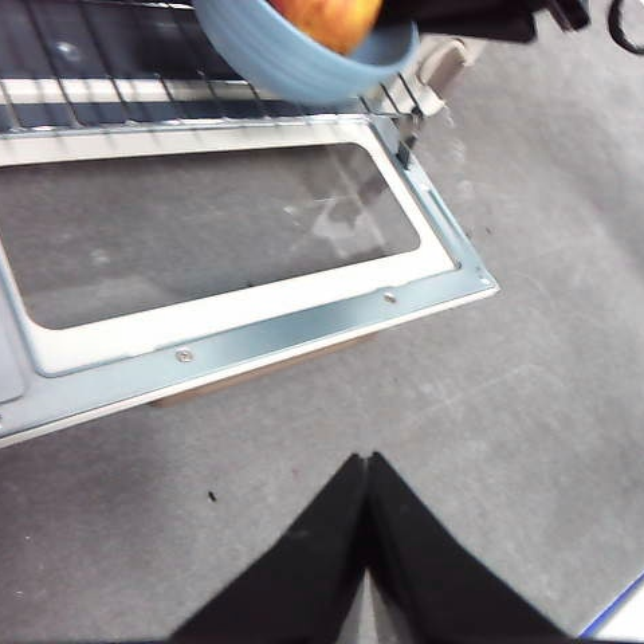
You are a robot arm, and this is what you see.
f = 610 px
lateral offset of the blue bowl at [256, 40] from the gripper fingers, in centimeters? left: 5.1 cm
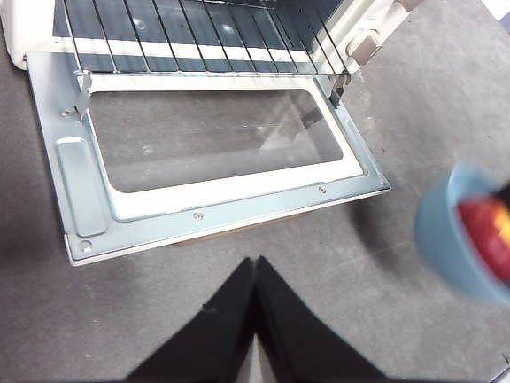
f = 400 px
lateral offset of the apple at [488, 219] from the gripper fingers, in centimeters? right: 18.7 cm
